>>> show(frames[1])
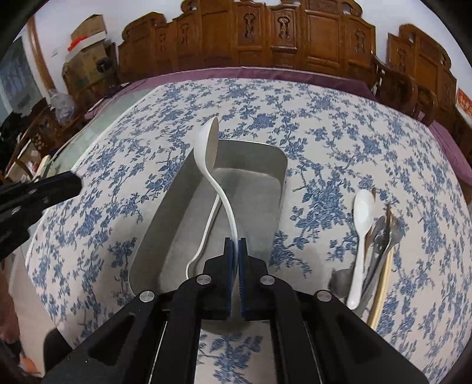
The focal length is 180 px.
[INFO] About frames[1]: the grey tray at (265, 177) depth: 0.251 m.
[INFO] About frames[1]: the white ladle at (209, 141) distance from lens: 0.156 m.
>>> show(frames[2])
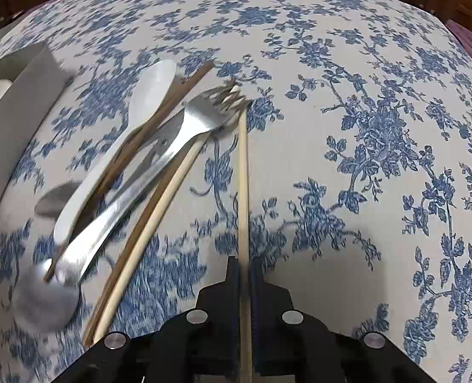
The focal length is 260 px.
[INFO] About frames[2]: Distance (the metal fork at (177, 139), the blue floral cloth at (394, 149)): 0.151 m.
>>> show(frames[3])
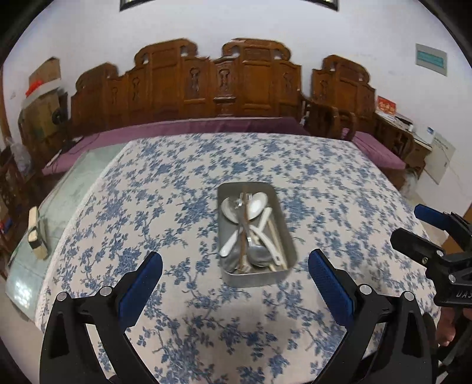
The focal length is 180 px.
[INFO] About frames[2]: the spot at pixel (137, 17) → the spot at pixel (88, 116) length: 0.202 m.
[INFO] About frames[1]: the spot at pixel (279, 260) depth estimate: 0.188 m.
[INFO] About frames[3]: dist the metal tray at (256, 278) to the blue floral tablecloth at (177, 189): 0.306 m.
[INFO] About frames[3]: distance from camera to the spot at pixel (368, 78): 1.023 m.
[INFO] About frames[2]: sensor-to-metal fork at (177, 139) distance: 0.158 m.
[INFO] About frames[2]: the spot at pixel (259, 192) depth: 0.148 m.
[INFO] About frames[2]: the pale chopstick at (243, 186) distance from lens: 0.149 m.
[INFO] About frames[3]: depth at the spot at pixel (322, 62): 1.035 m.
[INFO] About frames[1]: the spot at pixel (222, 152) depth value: 0.244 m.
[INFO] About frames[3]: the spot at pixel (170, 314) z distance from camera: 0.230 m.
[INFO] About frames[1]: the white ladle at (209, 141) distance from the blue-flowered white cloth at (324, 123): 0.285 m.
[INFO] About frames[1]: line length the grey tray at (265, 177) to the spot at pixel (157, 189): 0.166 m.
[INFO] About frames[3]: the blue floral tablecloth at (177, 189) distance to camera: 0.448 m.
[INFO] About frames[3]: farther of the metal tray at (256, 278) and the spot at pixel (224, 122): The spot at pixel (224, 122).
